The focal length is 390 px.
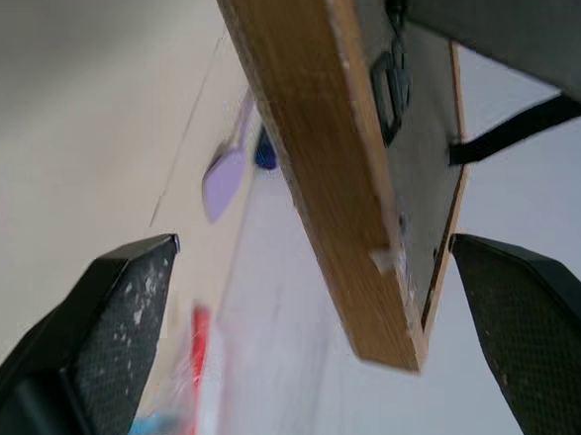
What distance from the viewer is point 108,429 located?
0.213 ft

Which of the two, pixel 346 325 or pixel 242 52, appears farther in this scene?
pixel 346 325

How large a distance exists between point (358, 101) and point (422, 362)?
3.74 inches

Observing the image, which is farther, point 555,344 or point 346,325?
point 346,325

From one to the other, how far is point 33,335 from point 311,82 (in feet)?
0.221

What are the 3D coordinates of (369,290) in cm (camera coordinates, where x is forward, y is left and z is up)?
(11.4, -2.3, -2.1)

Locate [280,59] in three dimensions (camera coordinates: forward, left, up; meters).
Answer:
(0.078, 0.002, 0.032)

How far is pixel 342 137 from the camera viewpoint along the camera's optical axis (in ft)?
0.280

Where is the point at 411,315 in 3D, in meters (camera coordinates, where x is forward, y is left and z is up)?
(0.120, -0.037, -0.030)

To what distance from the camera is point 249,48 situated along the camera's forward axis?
0.078 metres

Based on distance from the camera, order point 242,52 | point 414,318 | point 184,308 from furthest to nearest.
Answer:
1. point 184,308
2. point 414,318
3. point 242,52

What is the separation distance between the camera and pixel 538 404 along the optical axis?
0.070 meters

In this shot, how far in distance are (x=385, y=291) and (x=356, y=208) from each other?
3.0 centimetres

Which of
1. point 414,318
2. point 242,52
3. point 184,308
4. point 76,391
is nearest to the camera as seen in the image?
point 76,391

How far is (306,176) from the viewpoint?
0.311ft

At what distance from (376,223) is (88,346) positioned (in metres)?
0.068

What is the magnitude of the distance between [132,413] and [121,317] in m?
0.020

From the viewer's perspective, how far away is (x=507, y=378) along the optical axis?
80 millimetres

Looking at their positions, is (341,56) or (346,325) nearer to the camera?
(341,56)

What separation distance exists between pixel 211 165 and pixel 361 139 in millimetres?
376

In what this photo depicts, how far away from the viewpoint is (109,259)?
7.5 cm

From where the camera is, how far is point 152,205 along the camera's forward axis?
0.316 metres

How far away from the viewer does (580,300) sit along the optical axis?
0.066 m
